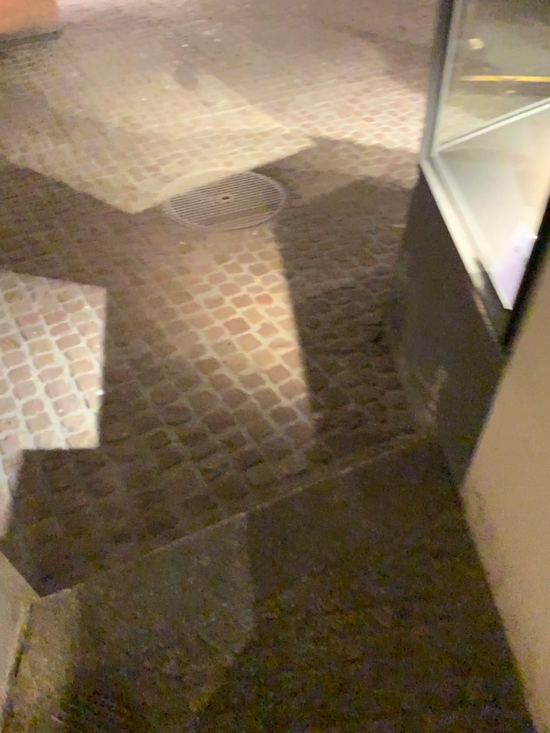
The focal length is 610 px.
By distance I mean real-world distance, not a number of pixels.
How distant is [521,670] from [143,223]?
8.80 feet

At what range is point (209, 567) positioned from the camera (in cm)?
172

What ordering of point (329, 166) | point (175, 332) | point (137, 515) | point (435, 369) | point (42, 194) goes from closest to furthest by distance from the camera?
point (137, 515)
point (435, 369)
point (175, 332)
point (42, 194)
point (329, 166)

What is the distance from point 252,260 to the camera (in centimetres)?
303

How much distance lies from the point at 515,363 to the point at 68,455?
4.94 ft

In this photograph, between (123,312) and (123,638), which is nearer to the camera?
(123,638)

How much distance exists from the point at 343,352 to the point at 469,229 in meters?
0.90

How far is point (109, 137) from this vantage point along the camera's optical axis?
406 centimetres

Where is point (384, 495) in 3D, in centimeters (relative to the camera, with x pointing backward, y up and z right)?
(-187, -42, 34)

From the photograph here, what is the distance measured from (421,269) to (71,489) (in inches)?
56.7

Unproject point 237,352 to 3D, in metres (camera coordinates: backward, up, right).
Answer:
(-2.54, 0.03, -0.15)

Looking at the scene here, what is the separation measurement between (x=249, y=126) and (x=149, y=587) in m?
3.45

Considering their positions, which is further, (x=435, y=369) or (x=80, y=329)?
(x=80, y=329)

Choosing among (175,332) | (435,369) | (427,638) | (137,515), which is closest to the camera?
(427,638)

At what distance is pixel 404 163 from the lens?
12.6ft

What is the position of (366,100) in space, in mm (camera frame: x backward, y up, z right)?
(-4621, 1971, 708)

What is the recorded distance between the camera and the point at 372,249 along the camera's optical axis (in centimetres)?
312

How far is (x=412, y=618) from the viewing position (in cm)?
159

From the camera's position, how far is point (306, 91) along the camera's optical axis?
187 inches

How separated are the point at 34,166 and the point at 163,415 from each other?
7.50 feet

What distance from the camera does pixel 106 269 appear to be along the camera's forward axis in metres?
2.96

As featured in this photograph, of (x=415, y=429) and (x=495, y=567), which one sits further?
(x=415, y=429)

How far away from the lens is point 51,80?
15.6 ft
